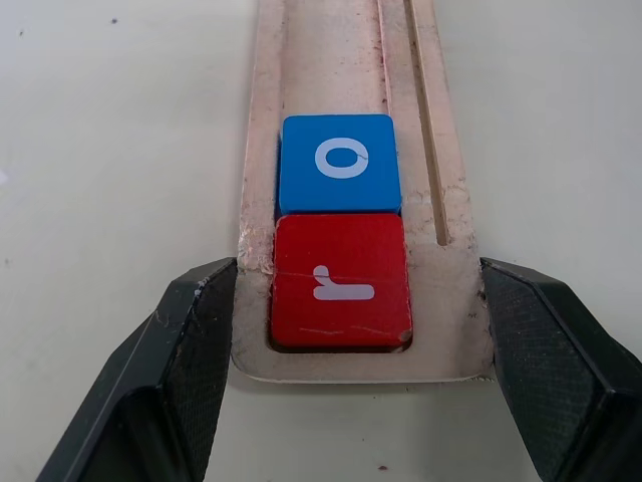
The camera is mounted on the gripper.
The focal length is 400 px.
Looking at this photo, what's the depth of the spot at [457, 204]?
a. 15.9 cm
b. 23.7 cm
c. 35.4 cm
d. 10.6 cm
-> d
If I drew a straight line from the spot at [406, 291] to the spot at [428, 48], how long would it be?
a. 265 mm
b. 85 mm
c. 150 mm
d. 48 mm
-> b
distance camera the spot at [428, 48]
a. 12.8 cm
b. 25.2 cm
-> a
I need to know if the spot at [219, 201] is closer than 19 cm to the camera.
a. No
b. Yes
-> b
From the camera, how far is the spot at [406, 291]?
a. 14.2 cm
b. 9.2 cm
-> b
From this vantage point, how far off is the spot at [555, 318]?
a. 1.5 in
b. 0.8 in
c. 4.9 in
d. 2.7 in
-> d
